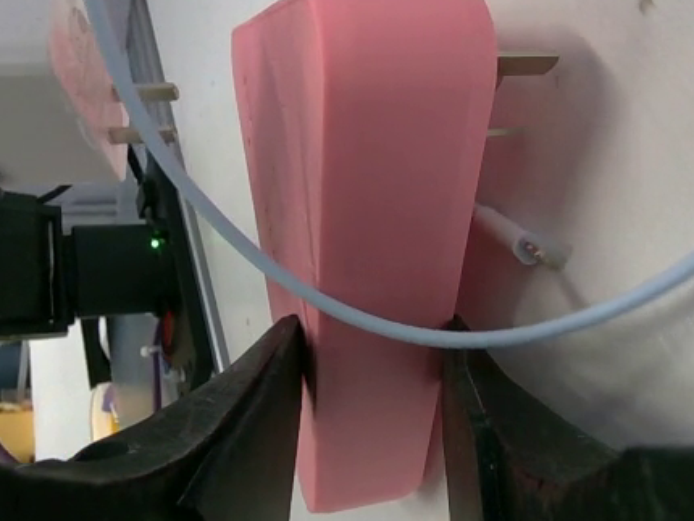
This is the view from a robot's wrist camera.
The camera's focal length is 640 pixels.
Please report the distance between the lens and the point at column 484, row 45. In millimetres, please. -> About 98 mm.
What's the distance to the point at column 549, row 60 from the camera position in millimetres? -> About 118 mm.
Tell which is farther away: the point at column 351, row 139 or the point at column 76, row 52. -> The point at column 76, row 52.
